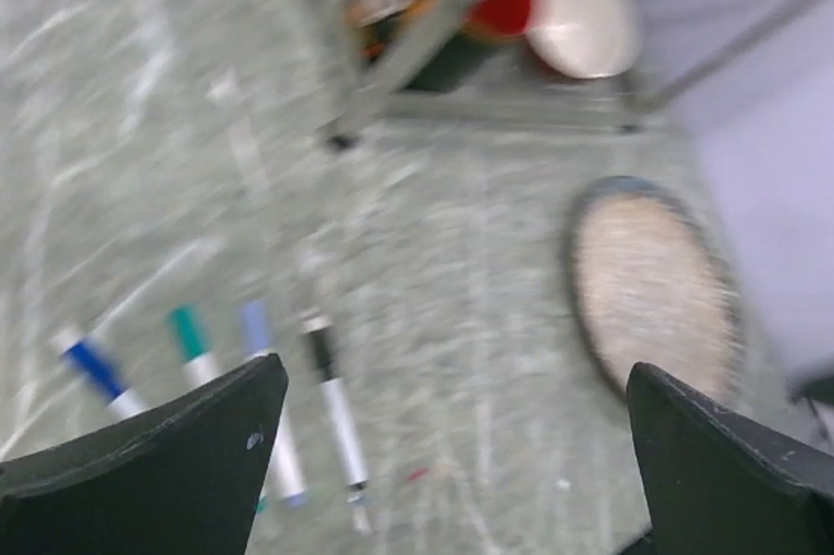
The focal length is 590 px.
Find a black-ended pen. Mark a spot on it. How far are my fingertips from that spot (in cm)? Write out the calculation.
Where the fingertips would meet: pixel (456, 373), depth ≈ 14.9 cm
Black-ended pen: pixel (316, 328), depth ≈ 37.3 cm
Ahead = object depth - fingertip depth = 37.3 - 14.9 = 22.4 cm
Right of the fingertips ≈ -9.7 cm
Down from the fingertips ≈ -0.2 cm
Straight-line distance = √(ahead² + right² + down²) = √(22.4² + (-9.7)² + (-0.2)²) = 24.4 cm
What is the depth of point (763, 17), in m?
0.731
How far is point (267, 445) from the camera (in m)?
0.136
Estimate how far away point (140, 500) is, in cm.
8.7
